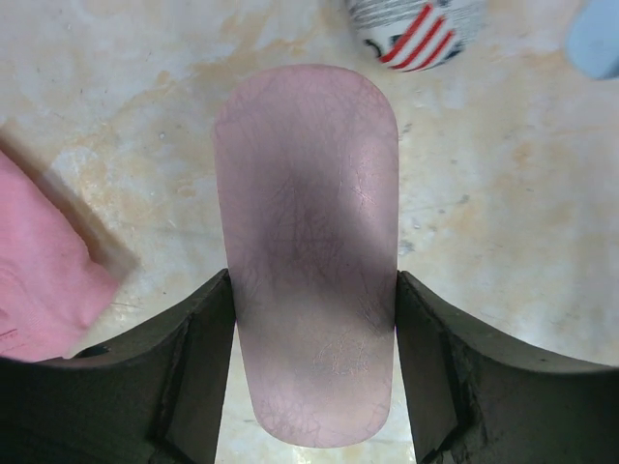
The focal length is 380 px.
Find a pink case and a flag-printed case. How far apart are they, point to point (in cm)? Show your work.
Pink case: pixel (309, 251), depth ≈ 12.1 cm
Flag-printed case: pixel (416, 28), depth ≈ 15.3 cm
Gap across the image ≈ 9.9 cm
Depth gap = 15.3 − 12.1 = 3.2 cm
Distance = √(gap across the image² + depth gap²) = √(9.9² + 3.2²) = 10.4 cm
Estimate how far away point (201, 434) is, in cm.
10.0
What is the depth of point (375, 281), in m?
0.126
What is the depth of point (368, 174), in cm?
11.6
